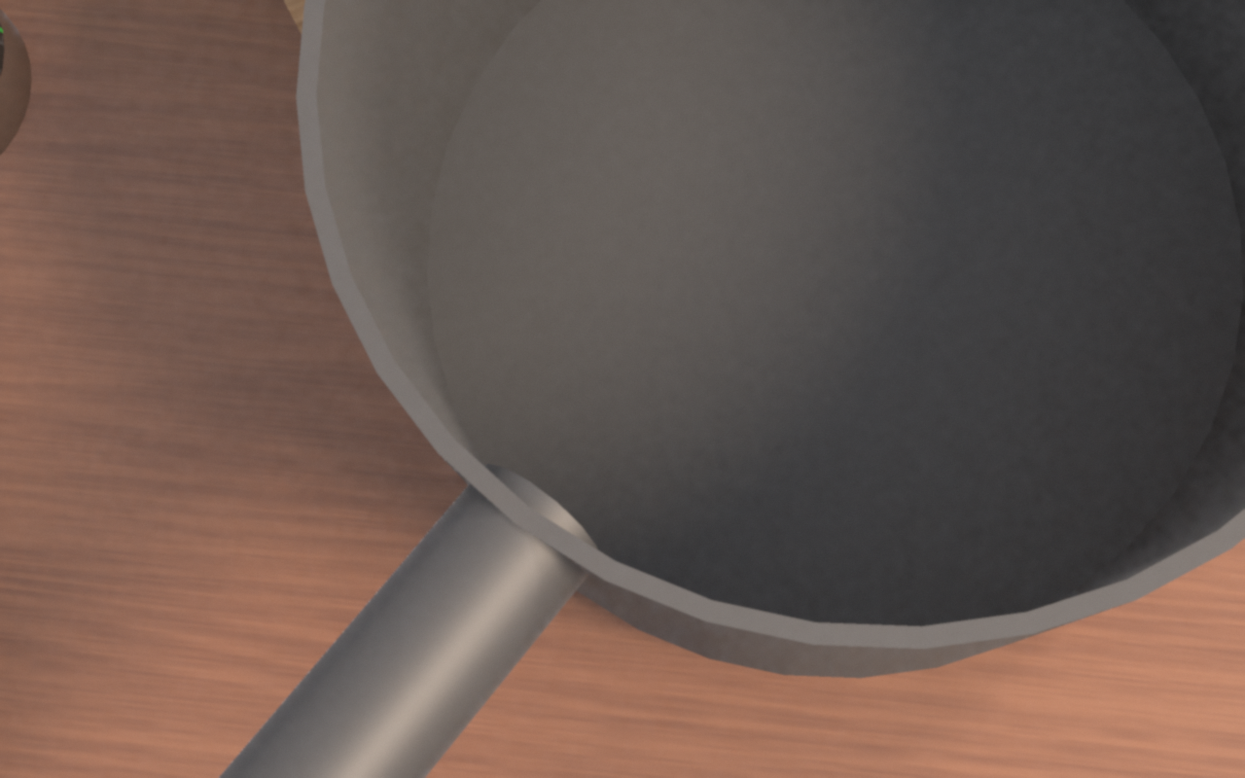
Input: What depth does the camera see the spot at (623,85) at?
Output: Relative to the camera, the spot at (623,85) sits at a depth of 36cm.
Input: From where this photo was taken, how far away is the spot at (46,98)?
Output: The estimated depth of the spot at (46,98) from the camera is 37cm.
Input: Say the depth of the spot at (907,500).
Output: The estimated depth of the spot at (907,500) from the camera is 34cm.
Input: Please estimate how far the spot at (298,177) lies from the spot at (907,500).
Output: Going straight from the spot at (298,177) to the spot at (907,500) covers 14cm.
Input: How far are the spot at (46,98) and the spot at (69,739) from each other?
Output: Taking depth into account, the spot at (46,98) and the spot at (69,739) are 13cm apart.
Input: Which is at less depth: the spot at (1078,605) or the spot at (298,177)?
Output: Measured from the camera, the closer of the spot at (1078,605) and the spot at (298,177) is the spot at (1078,605).
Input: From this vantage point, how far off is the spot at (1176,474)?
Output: The camera is separated from the spot at (1176,474) by 33cm.
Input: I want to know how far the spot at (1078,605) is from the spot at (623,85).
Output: Taking depth into account, the spot at (1078,605) and the spot at (623,85) are 16cm apart.
